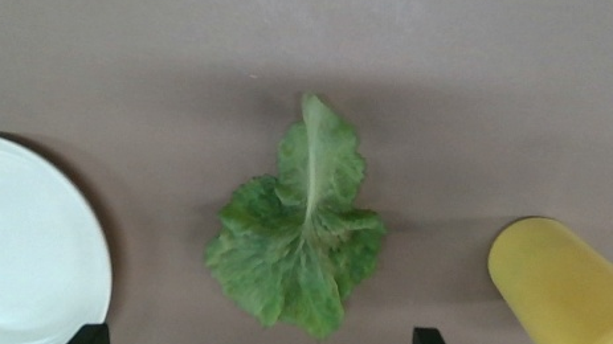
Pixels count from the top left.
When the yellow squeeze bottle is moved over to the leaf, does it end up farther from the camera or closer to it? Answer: farther
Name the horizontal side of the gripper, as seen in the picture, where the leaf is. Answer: right
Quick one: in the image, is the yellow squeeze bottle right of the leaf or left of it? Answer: right
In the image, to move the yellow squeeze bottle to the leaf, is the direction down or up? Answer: up
